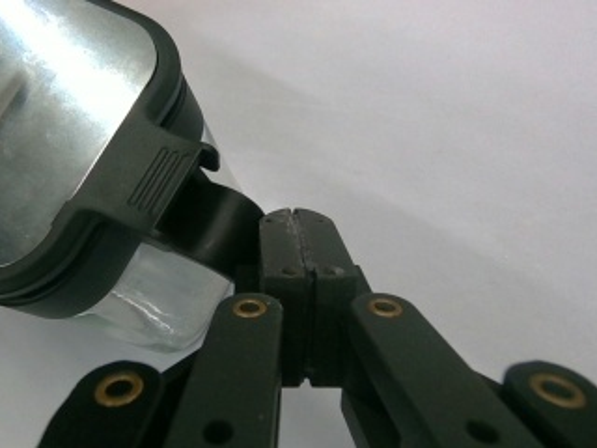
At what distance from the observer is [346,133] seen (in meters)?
0.188

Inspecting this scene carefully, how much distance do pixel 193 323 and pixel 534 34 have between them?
198 mm

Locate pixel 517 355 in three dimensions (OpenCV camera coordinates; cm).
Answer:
(7.1, 4.3, 13.8)

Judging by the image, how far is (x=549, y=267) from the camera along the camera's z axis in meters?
0.148

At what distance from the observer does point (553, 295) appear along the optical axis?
0.144m

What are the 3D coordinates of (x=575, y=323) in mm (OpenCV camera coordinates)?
(89, 32, 140)

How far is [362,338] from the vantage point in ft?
0.220

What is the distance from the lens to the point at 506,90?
183mm

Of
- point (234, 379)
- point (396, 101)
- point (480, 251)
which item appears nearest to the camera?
point (234, 379)

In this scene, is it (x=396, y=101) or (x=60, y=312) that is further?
(x=396, y=101)

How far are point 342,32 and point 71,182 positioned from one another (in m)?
0.170

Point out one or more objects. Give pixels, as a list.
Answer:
- clear container (146, 308)

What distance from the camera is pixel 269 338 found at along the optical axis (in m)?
0.063

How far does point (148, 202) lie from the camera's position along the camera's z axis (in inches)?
3.48

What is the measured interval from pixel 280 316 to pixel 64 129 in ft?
0.252

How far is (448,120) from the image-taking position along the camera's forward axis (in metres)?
0.181

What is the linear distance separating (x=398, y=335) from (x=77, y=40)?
0.362ft
